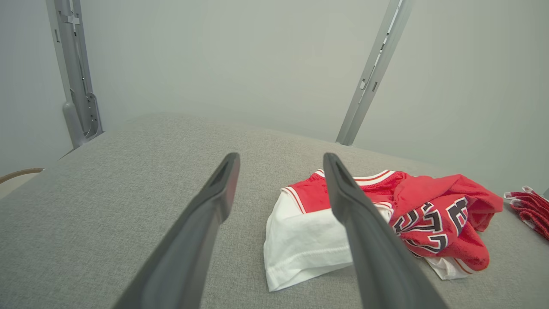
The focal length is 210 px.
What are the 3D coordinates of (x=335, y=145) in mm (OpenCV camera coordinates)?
(154, -4, 519)

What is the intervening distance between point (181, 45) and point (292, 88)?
40.7cm

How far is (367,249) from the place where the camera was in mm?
63

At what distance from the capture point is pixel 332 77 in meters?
0.739

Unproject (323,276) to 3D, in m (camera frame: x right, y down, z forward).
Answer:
(0.054, 0.140, 0.224)

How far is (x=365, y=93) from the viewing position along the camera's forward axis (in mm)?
765

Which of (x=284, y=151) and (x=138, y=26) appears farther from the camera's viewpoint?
(x=138, y=26)

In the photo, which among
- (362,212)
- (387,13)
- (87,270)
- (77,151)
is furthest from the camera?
(387,13)

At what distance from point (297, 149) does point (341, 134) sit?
46.4cm

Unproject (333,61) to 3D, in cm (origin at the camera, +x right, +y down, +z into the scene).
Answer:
(20.4, -29.5, 71.3)

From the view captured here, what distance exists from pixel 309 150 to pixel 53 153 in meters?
0.790

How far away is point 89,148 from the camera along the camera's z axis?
1.116 feet

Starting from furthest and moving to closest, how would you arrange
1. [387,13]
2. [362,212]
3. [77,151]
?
1. [387,13]
2. [77,151]
3. [362,212]

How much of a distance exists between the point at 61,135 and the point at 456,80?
4.468 ft

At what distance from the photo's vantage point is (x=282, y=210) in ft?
0.794

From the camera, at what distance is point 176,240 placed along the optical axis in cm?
6.2

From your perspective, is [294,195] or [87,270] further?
[294,195]

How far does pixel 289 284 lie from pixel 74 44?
36.26 inches

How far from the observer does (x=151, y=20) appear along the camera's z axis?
66.1cm

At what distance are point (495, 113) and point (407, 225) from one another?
900 millimetres

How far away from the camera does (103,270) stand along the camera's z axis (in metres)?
0.186

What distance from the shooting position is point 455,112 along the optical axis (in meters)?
0.780

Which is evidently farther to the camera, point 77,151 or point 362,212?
point 77,151
